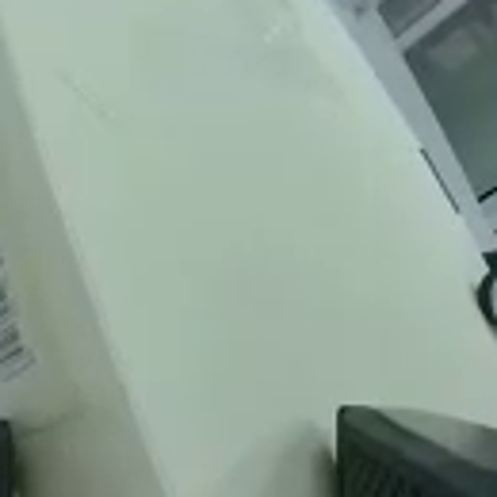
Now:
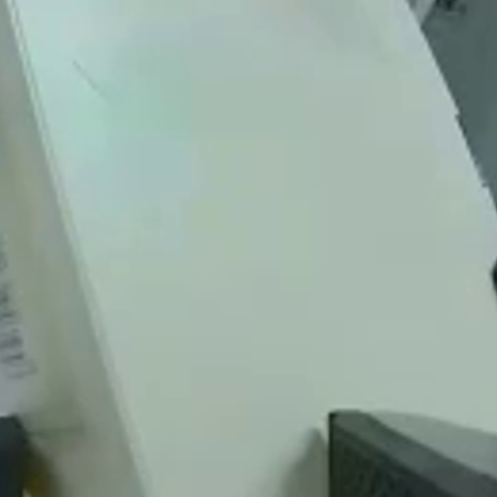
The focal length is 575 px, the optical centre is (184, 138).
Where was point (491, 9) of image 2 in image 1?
out of view
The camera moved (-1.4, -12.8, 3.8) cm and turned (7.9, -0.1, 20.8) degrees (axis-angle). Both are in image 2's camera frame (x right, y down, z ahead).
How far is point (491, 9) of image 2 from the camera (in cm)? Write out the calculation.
In image 1: out of view, so can't triangulate
Depth ≈ 211.8 cm
